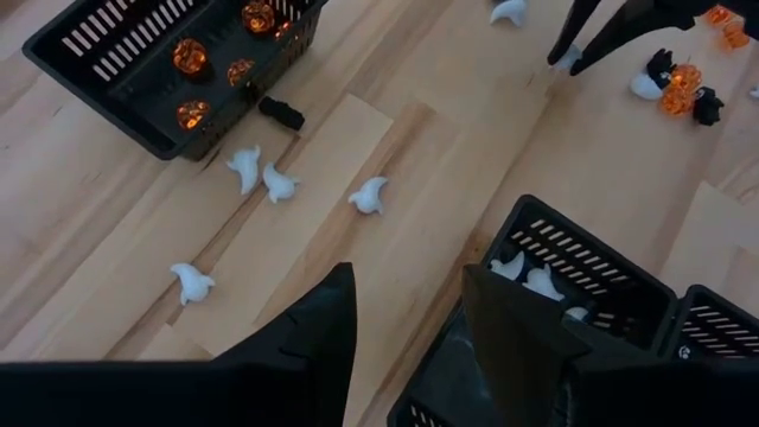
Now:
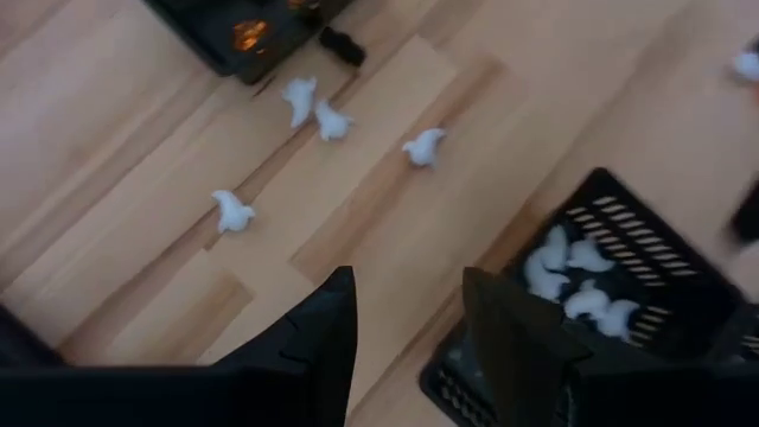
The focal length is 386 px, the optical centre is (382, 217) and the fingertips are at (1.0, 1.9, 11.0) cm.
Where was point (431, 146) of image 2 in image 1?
[376, 194]
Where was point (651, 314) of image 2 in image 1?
[600, 320]
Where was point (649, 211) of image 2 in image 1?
[577, 228]
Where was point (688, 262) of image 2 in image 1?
[619, 269]
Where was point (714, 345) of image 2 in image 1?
[653, 342]
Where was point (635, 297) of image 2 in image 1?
[584, 304]
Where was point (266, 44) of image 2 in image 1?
[208, 121]
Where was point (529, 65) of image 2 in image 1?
[455, 108]
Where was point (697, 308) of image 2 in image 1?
[637, 309]
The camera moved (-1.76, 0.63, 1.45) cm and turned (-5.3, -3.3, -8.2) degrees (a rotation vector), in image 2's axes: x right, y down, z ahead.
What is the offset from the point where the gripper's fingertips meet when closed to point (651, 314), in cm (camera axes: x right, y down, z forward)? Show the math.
Match in image 1: (600, 320)
Lens distortion: small
Corrected for the turn = (600, 320) rotated by (5.3, 3.3, 8.2) degrees = (610, 317)
Shift in x = 610 - 651 = -41 px
Pixels from centre = 610 - 382 = 228 px
Depth = (focal length * move right - pixels from centre * move ahead) / shift = (386 * (-1.76) - 228 * 1.45) / (-41) = (-679.36 - 330.6) / (-41) = -1009.96 / (-41) = 24.6 cm
Right of the camera ≈ 17.4 cm
Down from the camera ≈ 6.3 cm
From the fingertips = (right, down, depth) - fingertips = (17.4, 6.3, 24.6) - (1.0, 1.9, 11.0) = (16.4, 4.4, 13.6) cm
Between the fingers? no
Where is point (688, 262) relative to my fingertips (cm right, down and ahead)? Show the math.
Match in image 1: (619, 269)
Lens distortion: small
Corrected for the turn = (619, 269) rotated by (5.3, 3.3, 8.2) degrees = (640, 270)
Shift in x = 640 - 688 = -48 px
Pixels from centre = 640 - 382 = 258 px
Depth = (focal length * move right - pixels from centre * move ahead) / shift = (386 * (-1.76) - 258 * 1.45) / (-48) = (-679.36 - 374.1) / (-48) = -1053.46 / (-48) = 21.9 cm
Right of the camera ≈ 17.7 cm
Down from the camera ≈ 2.6 cm
From the fingertips = (right, down, depth) - fingertips = (17.7, 2.6, 21.9) - (1.0, 1.9, 11.0) = (16.7, 0.7, 10.9) cm
Between the fingers? no
